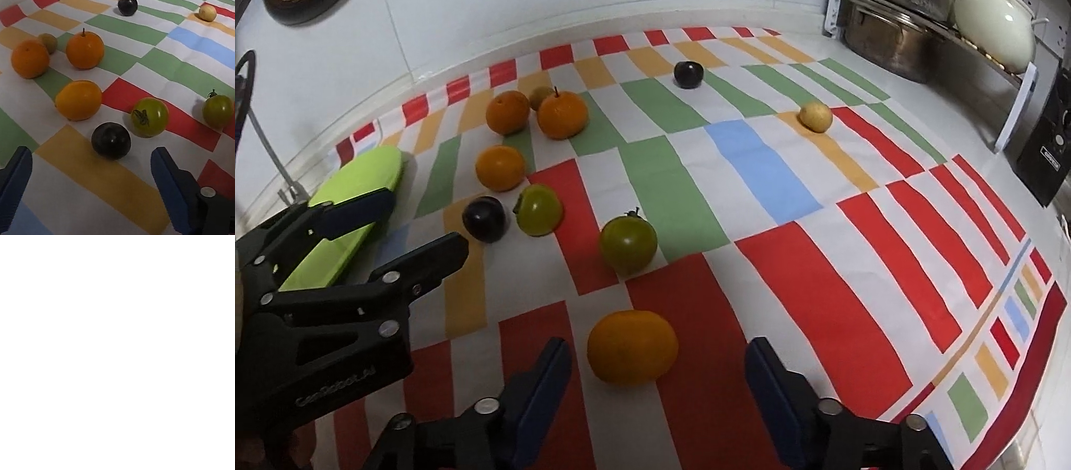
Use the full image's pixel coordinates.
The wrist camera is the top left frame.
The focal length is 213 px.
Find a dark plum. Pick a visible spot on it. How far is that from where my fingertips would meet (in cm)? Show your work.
Where the fingertips would meet: at (90, 150), depth ~ 13.1 cm
Dark plum: at (111, 140), depth ~ 13.7 cm
Forward = object depth - fingertip depth = 13.7 - 13.1 = 0.6 cm
Right of the fingertips ~ 1.4 cm
Down from the fingertips ~ -0.5 cm
Total distance = sqrt(forward**2 + right**2 + down**2) = sqrt(0.6**2 + 1.4**2 + (-0.5)**2) = 1.6 cm
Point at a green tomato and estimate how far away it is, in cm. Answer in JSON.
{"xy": [149, 117], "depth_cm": 14.7}
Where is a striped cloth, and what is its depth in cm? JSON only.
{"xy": [204, 43], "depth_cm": 23.9}
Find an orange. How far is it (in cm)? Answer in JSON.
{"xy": [78, 100], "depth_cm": 16.2}
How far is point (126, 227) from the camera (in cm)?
11.4
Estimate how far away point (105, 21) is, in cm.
29.4
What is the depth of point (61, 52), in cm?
25.0
